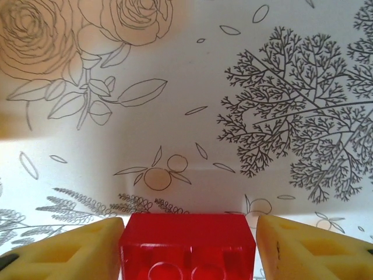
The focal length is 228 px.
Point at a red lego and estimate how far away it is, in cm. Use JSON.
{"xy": [187, 245], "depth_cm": 8.0}
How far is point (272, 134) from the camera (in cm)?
9.3
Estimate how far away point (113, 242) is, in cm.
8.1
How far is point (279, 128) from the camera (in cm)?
9.2
